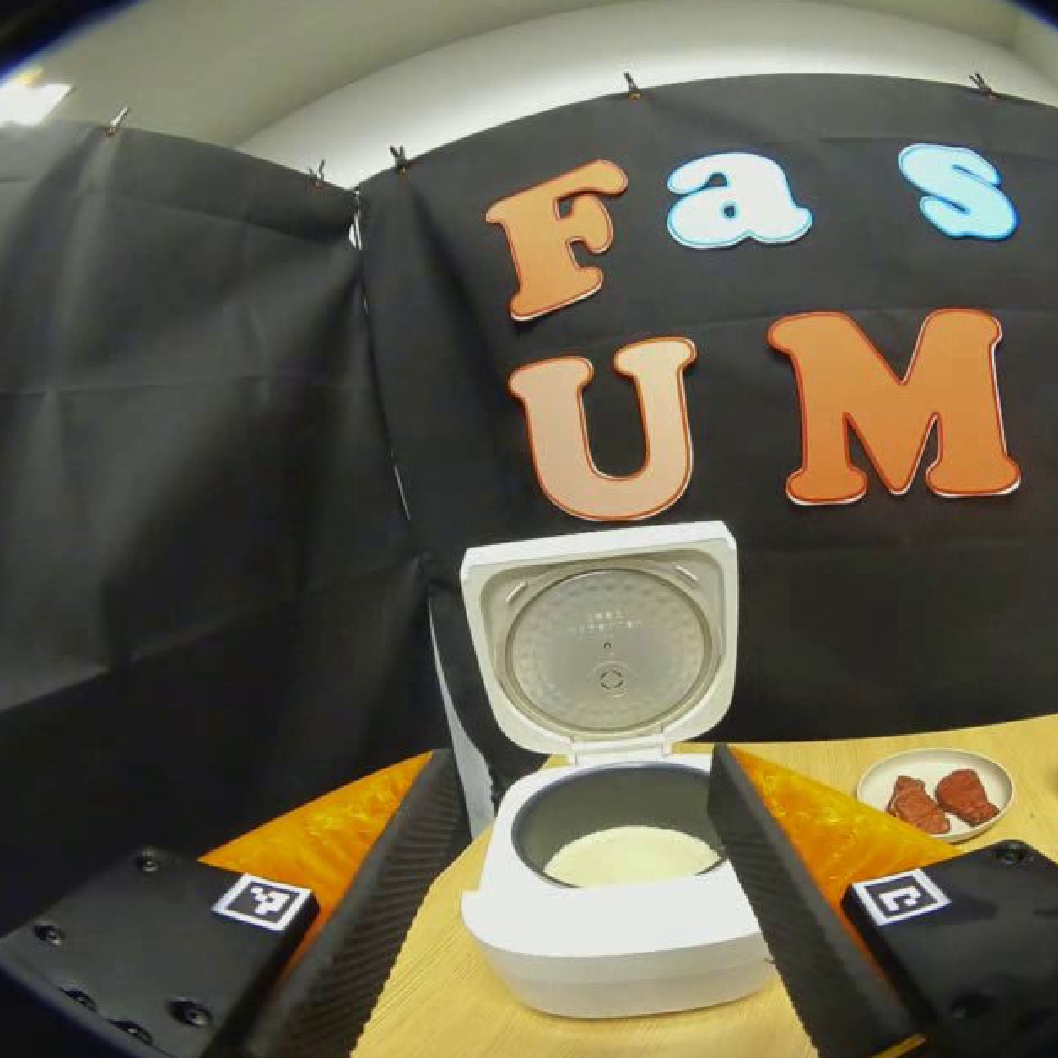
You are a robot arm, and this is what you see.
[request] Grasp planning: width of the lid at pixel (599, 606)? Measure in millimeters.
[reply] 233 mm
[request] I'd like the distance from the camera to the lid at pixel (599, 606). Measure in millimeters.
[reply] 457 mm
